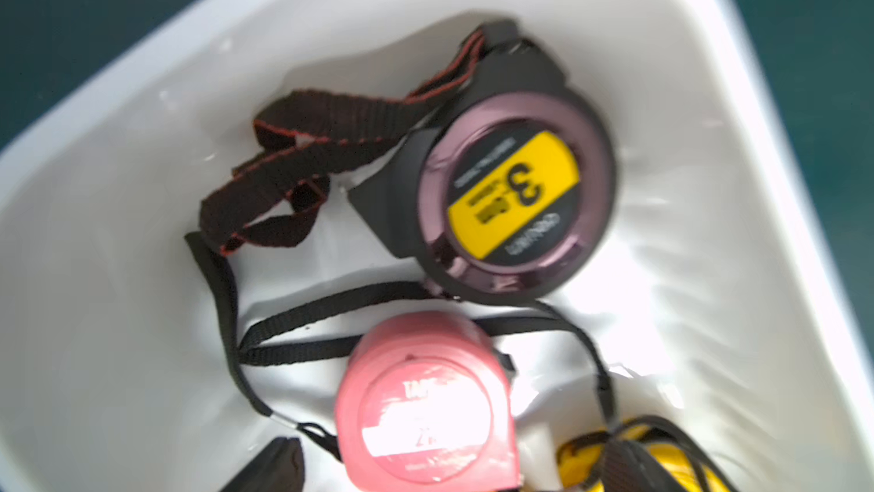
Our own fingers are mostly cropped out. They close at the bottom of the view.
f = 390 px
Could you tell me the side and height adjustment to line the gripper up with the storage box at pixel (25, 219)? left 83mm / up 58mm
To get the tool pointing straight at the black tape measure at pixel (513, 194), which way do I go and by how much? right 14mm / up 54mm
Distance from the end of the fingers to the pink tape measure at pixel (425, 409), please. approximately 24mm
